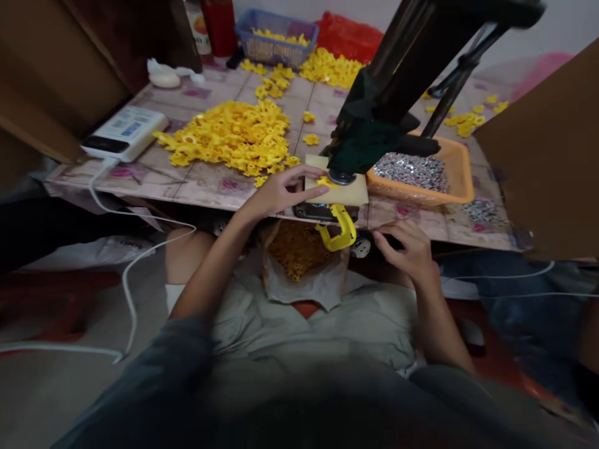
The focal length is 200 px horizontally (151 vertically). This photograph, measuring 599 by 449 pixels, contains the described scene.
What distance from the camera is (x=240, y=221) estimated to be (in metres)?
0.29

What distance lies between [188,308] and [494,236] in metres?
0.60

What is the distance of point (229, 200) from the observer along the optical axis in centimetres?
34.1

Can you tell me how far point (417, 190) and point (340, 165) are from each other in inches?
7.75

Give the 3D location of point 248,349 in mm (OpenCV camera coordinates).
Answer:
(-91, 295, 357)

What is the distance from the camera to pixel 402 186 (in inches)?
13.73

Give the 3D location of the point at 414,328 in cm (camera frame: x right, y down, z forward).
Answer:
(22.4, 27.1, 38.1)

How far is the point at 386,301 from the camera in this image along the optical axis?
42.3 centimetres

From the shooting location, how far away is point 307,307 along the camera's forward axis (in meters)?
0.54

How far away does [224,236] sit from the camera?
11.52 inches

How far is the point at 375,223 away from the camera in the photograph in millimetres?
367

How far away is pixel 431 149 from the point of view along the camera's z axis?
233mm

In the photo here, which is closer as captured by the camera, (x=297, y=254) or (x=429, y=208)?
(x=429, y=208)

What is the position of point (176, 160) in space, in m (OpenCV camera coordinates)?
(-0.215, -0.150, 0.345)

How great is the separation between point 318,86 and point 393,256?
24.44 inches

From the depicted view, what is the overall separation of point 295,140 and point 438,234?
1.303ft

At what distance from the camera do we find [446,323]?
310mm

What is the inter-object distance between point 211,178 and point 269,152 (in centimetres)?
12.3

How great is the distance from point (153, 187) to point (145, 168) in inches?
2.17
